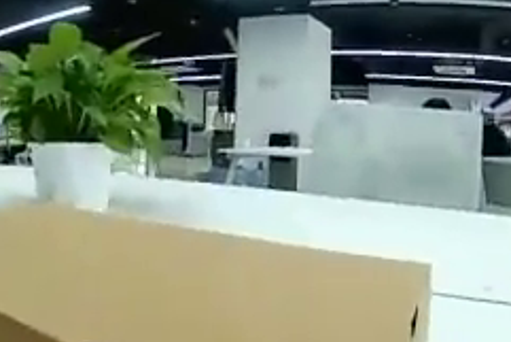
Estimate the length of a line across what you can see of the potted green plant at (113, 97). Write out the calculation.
Physical span ≈ 27.9 cm
Edge pixels: (22, 141), (164, 73)
Span in the image = √((164 - 22)² + (141 - 73)²) = 157 px
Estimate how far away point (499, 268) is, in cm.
49.7
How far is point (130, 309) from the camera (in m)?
0.137
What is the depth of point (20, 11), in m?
4.862
